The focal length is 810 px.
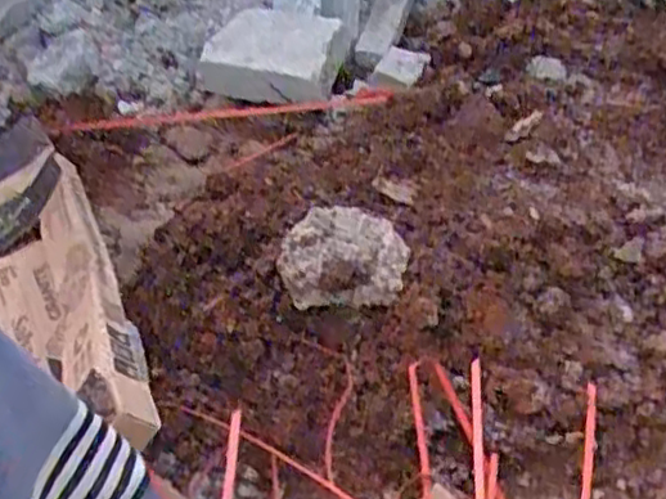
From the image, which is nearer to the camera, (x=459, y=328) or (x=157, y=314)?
(x=459, y=328)

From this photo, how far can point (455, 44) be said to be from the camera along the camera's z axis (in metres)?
1.397

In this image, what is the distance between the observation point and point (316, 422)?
877 mm

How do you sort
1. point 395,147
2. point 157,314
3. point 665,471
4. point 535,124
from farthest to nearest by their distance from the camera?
point 395,147
point 535,124
point 157,314
point 665,471

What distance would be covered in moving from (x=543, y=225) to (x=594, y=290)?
0.309 feet

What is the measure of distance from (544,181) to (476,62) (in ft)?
1.363

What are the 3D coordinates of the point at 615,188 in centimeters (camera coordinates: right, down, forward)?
(35.1, -7.6, 100.1)

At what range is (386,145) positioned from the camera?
122.3 cm

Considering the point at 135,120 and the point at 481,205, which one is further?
the point at 135,120

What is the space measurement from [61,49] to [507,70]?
2.495 feet

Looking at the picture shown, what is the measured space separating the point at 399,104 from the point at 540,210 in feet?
1.348

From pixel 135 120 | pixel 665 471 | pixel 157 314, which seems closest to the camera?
pixel 665 471

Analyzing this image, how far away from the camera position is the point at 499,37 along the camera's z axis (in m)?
1.338

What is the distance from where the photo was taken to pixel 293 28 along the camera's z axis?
1.465 metres

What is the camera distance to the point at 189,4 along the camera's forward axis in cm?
160.5

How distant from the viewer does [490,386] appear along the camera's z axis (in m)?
0.848

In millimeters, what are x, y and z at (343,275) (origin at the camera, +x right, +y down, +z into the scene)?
(12, 28, 858)

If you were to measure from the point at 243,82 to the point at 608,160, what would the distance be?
636mm

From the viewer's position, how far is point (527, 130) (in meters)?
1.073

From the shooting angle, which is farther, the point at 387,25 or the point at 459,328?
the point at 387,25

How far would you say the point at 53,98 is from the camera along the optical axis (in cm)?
134.7

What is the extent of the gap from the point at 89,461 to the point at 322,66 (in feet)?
3.593

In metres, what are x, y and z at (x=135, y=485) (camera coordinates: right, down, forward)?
(-0.090, 0.108, 0.369)
